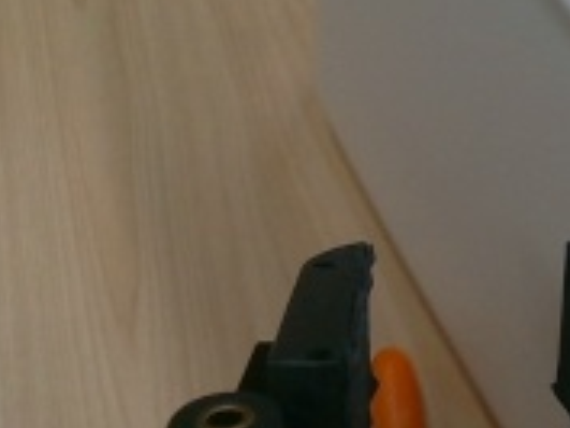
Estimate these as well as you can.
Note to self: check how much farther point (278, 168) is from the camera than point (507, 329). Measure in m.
0.086 m
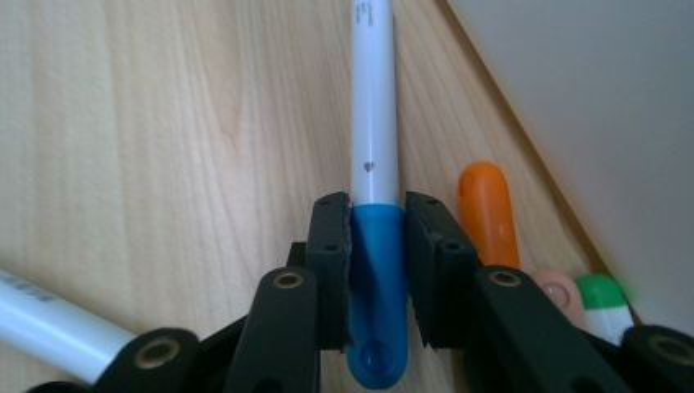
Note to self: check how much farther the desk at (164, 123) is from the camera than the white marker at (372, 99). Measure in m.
0.022 m
